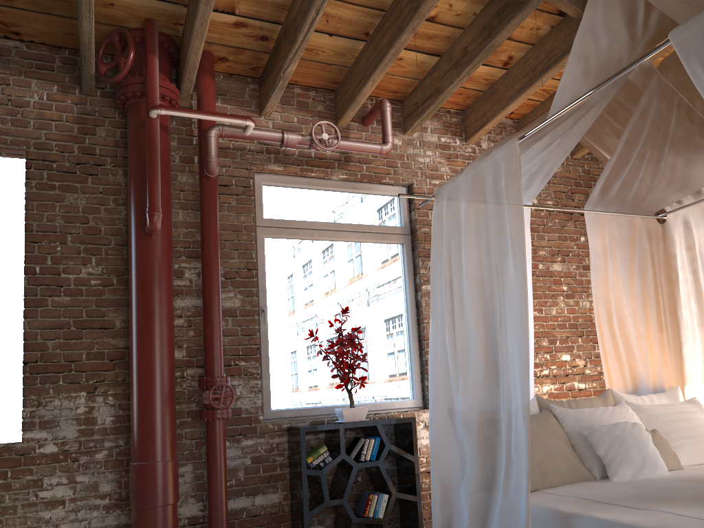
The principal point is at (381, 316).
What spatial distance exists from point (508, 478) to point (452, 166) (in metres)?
3.09

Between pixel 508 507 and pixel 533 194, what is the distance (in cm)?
188

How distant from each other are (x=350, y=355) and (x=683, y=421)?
211 centimetres

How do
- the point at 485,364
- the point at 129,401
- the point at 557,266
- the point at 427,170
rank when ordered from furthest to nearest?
the point at 557,266, the point at 427,170, the point at 129,401, the point at 485,364

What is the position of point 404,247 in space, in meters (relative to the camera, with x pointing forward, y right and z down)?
(4.87, 0.18, -0.56)

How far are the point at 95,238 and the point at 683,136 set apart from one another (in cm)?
358

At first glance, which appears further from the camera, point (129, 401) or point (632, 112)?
point (129, 401)

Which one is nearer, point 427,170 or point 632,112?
point 632,112

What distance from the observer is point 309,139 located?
4127mm

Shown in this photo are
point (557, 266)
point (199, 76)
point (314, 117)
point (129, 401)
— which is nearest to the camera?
point (129, 401)

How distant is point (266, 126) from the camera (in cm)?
444

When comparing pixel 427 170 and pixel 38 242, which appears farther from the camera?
pixel 427 170

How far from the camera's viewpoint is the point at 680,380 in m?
4.10

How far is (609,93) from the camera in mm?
3193

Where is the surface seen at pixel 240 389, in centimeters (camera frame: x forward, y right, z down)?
(408, -95, 49)

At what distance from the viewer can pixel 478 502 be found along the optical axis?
2886mm

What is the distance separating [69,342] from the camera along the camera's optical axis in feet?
12.1

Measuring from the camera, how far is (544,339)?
17.1 feet

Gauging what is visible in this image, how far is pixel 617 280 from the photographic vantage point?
3.90 metres

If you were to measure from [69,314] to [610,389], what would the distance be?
338 centimetres

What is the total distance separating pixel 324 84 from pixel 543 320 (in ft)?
8.68

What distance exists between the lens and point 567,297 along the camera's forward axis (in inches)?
212

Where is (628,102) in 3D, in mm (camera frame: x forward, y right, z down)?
(3452, 1398, -1216)
